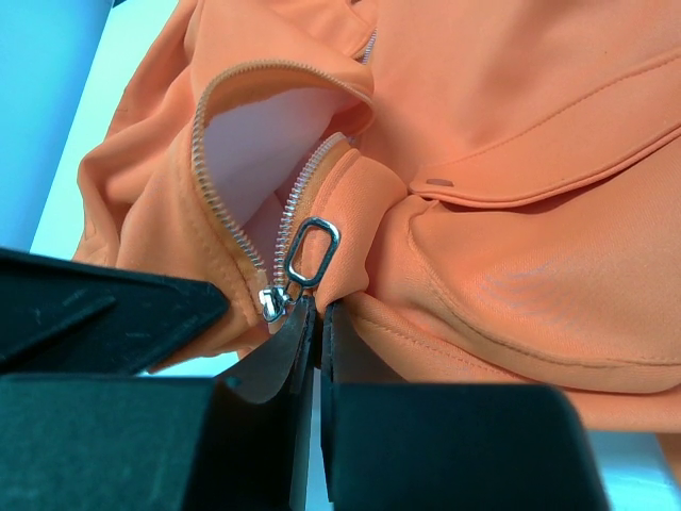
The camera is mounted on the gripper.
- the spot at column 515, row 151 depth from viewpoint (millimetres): 244
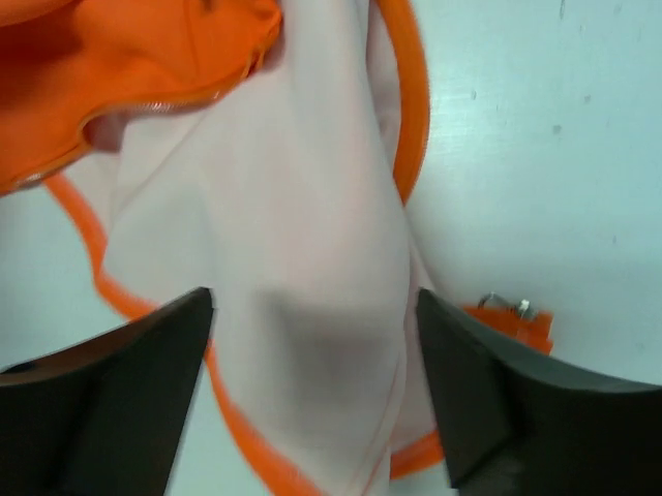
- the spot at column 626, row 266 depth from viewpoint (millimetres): 234
